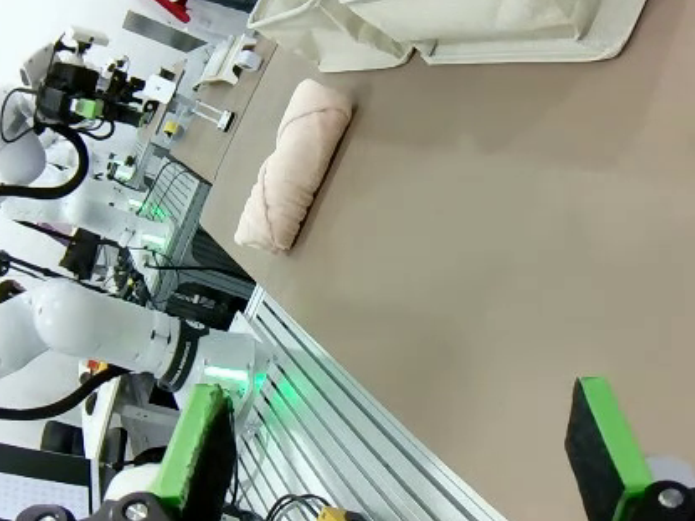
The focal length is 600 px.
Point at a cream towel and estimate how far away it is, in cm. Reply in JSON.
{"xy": [315, 119], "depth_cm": 68.9}
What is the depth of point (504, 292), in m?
0.421
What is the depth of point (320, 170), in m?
0.707
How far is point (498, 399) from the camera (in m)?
0.389
